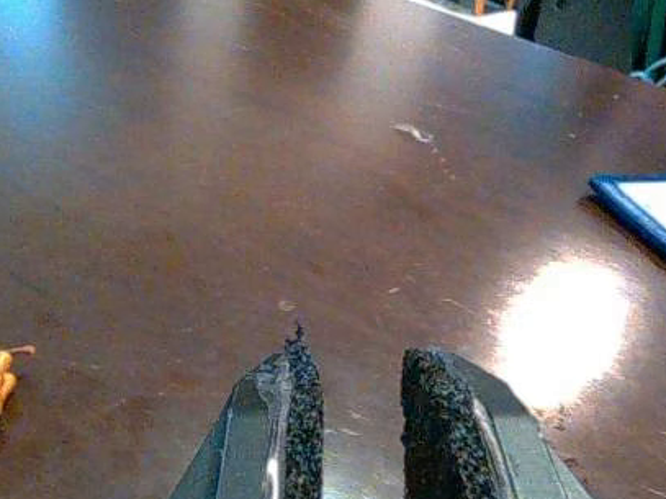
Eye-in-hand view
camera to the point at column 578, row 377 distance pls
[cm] 22.5 centimetres
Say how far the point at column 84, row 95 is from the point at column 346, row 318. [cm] 20.6 centimetres
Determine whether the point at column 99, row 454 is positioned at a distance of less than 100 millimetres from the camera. no
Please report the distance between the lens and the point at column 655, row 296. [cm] 28.9 centimetres
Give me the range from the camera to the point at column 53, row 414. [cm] 16.4 centimetres
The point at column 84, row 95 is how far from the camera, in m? 0.344 metres
